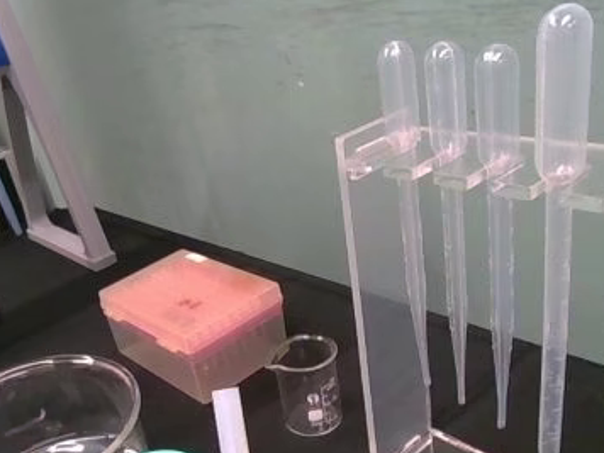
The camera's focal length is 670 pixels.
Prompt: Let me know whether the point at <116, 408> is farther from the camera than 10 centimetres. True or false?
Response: true

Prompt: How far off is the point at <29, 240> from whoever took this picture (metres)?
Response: 0.75 metres

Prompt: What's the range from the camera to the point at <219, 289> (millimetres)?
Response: 462 millimetres

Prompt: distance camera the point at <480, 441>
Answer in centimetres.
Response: 37 centimetres

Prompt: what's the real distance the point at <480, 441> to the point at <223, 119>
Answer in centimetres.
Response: 75 centimetres

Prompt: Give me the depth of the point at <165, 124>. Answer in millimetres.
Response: 1151 millimetres

